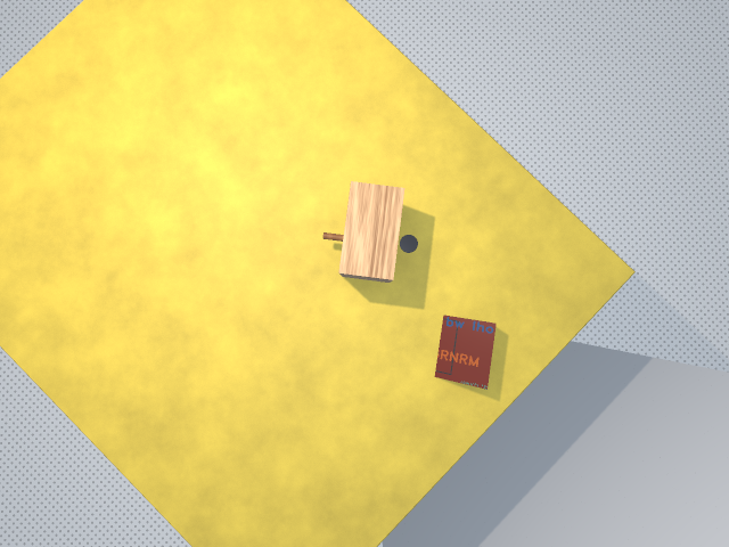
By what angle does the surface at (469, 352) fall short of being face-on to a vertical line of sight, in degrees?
approximately 29°
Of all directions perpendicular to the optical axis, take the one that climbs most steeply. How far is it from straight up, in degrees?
approximately 86°
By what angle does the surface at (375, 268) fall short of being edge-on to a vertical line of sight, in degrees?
approximately 90°
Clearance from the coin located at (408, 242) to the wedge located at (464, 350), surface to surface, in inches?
approximately 3.7 inches
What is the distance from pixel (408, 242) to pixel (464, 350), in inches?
approximately 6.3 inches
